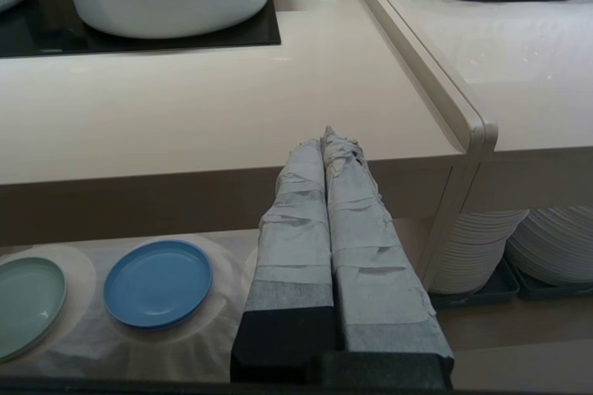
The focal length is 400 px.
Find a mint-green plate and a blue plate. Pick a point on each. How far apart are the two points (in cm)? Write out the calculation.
Mint-green plate: pixel (8, 306), depth: about 71.1 cm
Blue plate: pixel (158, 283), depth: about 74.1 cm
Difference across the image: about 26.4 cm
Depth difference = 74.1 - 71.1 = 3.0 cm
Total distance = sqrt(difference across the image^2 + depth difference^2) = sqrt(26.4^2 + 3.0^2) = 26.6 cm
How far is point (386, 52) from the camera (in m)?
0.56
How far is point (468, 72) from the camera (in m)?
0.52
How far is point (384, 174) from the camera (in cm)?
39.8
